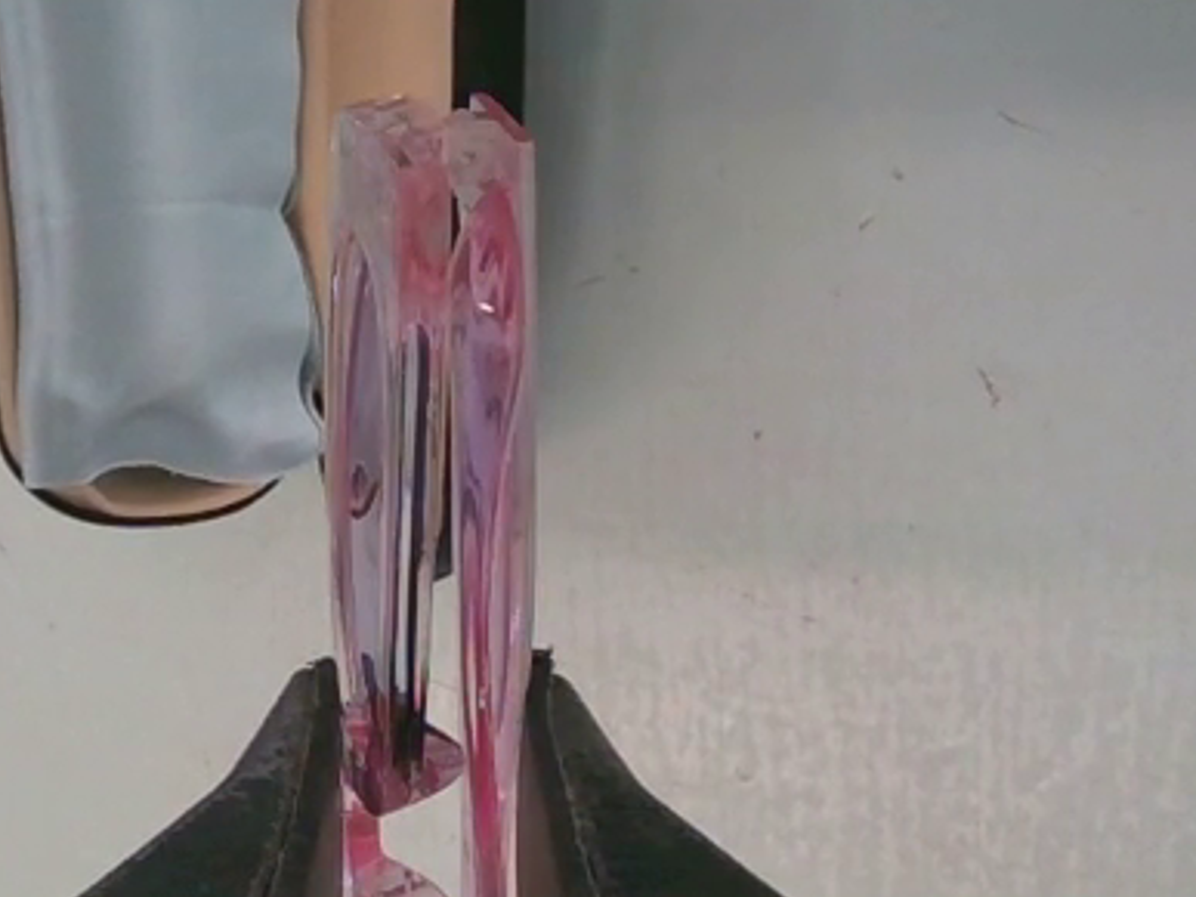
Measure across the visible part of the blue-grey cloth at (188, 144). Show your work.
Real span ~ 5.3 cm
Edges: (7, 146), (295, 143)
Span in the image = sqrt((295 - 7)**2 + (146 - 143)**2) = 288 px
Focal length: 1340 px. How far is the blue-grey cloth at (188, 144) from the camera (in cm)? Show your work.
Distance from the camera = focal length * real span / span in the image = 1340 * 5.3 / 288 = 24.7 cm
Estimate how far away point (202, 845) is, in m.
0.094
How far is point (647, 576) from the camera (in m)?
0.254
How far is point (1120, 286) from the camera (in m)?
0.204
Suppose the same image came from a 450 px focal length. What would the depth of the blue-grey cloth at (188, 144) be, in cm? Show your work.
Distance from the camera = focal length * real span / span in the image = 450 * 5.3 / 288 = 8.3 cm
